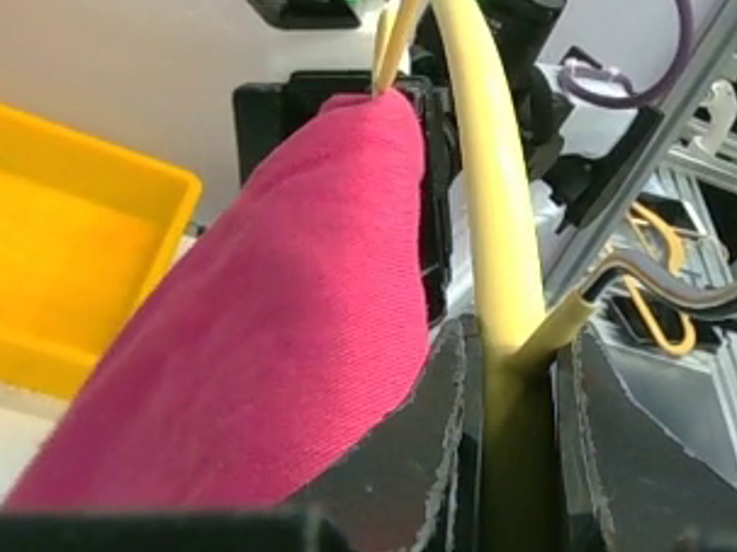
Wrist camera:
**Question:** Could you estimate how far the spot at (137, 161) is from the camera? Tell me briefly.
**Answer:** The camera is 89.1 centimeters from the spot at (137, 161).

**Question:** The spot at (380, 509) is how far from the spot at (655, 482)? Tell me briefly.
**Answer:** 2.4 centimeters

**Question:** how far the spot at (487, 244) from the spot at (302, 1)
Tell me briefly.
**Answer:** ~26.3 centimeters

**Question:** Need depth of the spot at (380, 509) from the camera. Tell me briefly.
**Answer:** It's roughly 7.6 centimeters from the lens.

**Question:** Check which of the spot at (302, 1) and the spot at (487, 244) is farther from the camera. Tell me briefly.
**Answer:** The spot at (302, 1), it's more distant.

**Question:** i need the depth for the spot at (514, 348)
Tell me briefly.
**Answer:** Maybe 13.1 centimeters.

**Question:** Tell me the distance between the spot at (521, 507) and the spot at (514, 348). Tell me briefly.
**Answer:** Best guess: 2.8 centimeters.

**Question:** Need depth of the spot at (521, 507) from the camera. Tell me briefly.
**Answer:** Maybe 10.7 centimeters.

